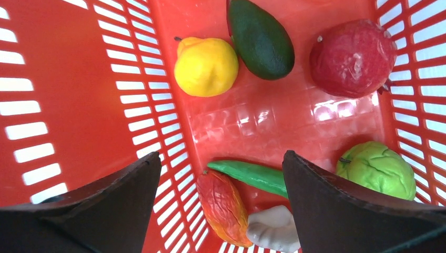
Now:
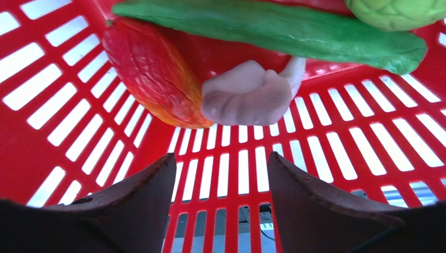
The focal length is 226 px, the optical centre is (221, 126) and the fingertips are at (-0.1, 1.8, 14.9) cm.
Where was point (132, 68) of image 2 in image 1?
[211, 198]
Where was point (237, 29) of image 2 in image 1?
[274, 187]
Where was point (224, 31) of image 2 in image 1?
[267, 186]
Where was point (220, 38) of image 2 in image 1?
[264, 190]
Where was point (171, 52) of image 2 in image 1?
[234, 193]
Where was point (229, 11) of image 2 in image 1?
[271, 177]
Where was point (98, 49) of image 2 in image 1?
[192, 182]
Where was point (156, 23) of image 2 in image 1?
[229, 175]
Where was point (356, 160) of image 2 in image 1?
out of view
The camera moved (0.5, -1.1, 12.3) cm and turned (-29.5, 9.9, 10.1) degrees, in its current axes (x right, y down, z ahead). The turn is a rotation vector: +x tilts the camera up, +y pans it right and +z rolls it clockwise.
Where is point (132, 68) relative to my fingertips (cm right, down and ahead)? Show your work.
In image 1: (211, 198)
Lens distortion: small
Corrected for the turn = (211, 198) rotated by (29.5, -9.9, -10.1) degrees = (174, 83)
Disparity in x = 174 - 132 = 42 px
Pixels from centre = 174 - 221 = -47 px
Depth = (focal length × move right - pixels from centre × move ahead) / disparity = (226 × 0.5 - (-47) × 12.3) / 42 = (113 - (-578.1)) / 42 = 691.1 / 42 = 16.5 cm
Right of the camera = (x - centre x) × depth / focal length = (132 - 221) × 16.5 / 226 = -6.5 cm
Down from the camera = (y - centre y) × depth / focal length = (68 - 126) × 16.5 / 226 = -4.2 cm
Offset = (right, down, depth) - fingertips = (-6.5, -4.2, 16.5) - (-0.1, 1.8, 14.9) = (-6.4, -6.0, 1.6) cm
If I closed now, would that point be between the fingertips? no
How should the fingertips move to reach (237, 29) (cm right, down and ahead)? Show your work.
In image 1: (274, 187)
Lens distortion: small
Corrected for the turn = (274, 187) rotated by (29.5, -9.9, -10.1) degrees = (233, 62)
Disparity in y = 62 - 29 = 33 px
Pixels from centre = 62 - 126 = -64 px
Depth = (focal length × move down - pixels from centre × move ahead) / disparity = (226 × (-1.1) - (-64) × 12.3) / 33 = (-248.6 - (-787.2)) / 33 = 538.6 / 33 = 16.3 cm
Right of the camera = (x - centre x) × depth / focal length = (237 - 221) × 16.3 / 226 = 1.2 cm
Down from the camera = (y - centre y) × depth / focal length = (29 - 126) × 16.3 / 226 = -7.0 cm
Offset = (right, down, depth) - fingertips = (1.2, -7.0, 16.3) - (-0.1, 1.8, 14.9) = (1.3, -8.8, 1.4) cm
If I closed now, would that point be between the fingertips? no
